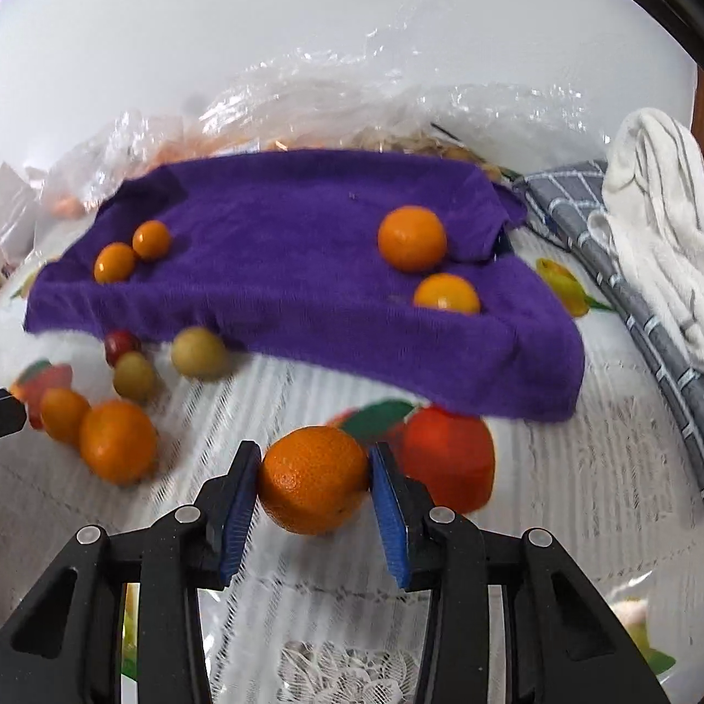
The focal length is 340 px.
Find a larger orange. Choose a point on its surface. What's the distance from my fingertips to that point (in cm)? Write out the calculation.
Where the fingertips would meet: pixel (317, 458), depth ~ 12.9 cm
Larger orange: pixel (312, 485), depth ~ 9.8 cm
Ahead = object depth - fingertip depth = 9.8 - 12.9 = -3.1 cm
Right of the fingertips ~ -0.2 cm
Down from the fingertips ~ 0.0 cm
Total distance = sqrt(ahead**2 + right**2 + down**2) = sqrt((-3.1)**2 + (-0.2)**2 + 0.0**2) = 3.1 cm
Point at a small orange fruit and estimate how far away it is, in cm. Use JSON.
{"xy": [412, 240], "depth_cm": 17.6}
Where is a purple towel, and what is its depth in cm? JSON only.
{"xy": [275, 263], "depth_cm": 21.4}
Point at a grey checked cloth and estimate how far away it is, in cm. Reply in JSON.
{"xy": [561, 198], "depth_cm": 20.0}
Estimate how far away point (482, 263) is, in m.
0.187
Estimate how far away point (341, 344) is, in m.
0.155
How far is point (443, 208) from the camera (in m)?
0.240
